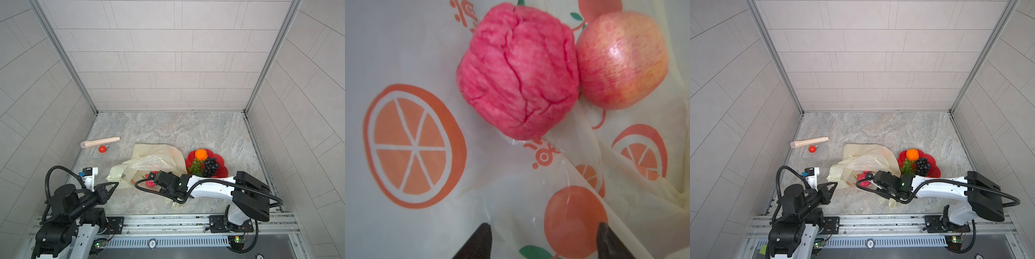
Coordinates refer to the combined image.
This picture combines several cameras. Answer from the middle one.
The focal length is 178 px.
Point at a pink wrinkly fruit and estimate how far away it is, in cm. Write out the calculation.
Position in the image: (519, 76)
Edge pixels: (469, 44), (576, 100)
Span in pixels = √((576 − 469)² + (100 − 44)²) = 121 px
Real span ≈ 6.8 cm
Distance from the camera = focal length × real span ÷ span in pixels = 178 × 6.8 ÷ 121 = 10.0 cm
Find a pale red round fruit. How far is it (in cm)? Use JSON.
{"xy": [623, 60], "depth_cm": 11.4}
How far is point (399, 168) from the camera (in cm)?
12.5
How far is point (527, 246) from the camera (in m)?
0.14
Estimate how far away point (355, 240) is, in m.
0.12
